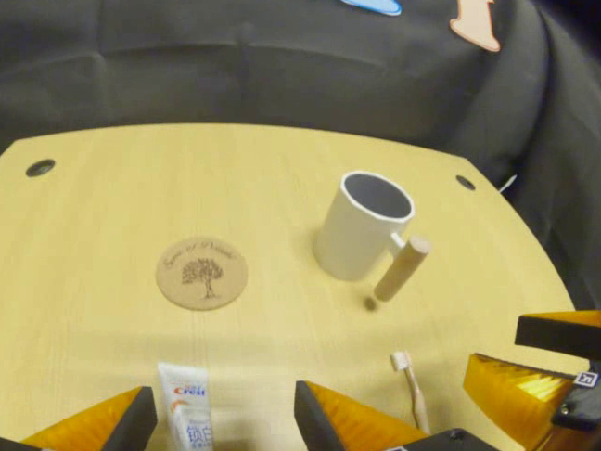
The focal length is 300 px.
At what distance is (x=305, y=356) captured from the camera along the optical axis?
0.250 meters

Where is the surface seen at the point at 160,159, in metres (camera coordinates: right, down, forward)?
(-0.229, -0.135, 0.454)

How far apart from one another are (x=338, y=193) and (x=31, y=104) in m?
0.839

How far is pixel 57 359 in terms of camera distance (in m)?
0.168

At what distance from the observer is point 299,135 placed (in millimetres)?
621

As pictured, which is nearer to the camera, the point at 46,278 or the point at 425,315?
the point at 46,278

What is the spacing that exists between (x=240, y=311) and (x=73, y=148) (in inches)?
19.96

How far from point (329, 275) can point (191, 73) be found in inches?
24.49

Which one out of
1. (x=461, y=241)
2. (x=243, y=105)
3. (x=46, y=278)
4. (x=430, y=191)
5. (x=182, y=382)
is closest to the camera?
(x=182, y=382)

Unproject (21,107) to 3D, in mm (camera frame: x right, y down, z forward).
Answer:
(-719, -420, 484)

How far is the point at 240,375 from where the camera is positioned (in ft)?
0.716

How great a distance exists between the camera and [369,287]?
33.7cm

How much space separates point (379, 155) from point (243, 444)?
2.067 ft

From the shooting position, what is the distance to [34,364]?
0.154 meters

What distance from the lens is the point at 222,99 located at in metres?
0.673

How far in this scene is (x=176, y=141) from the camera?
1.684ft

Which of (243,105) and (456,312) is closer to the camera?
(456,312)

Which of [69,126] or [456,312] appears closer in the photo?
[456,312]

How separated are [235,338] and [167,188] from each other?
268mm

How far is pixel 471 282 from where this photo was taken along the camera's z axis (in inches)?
15.21

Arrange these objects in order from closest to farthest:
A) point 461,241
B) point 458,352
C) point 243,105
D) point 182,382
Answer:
point 182,382 → point 458,352 → point 461,241 → point 243,105

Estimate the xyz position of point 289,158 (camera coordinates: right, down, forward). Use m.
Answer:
(-0.015, -0.139, 0.531)

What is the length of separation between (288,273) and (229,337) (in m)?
0.108
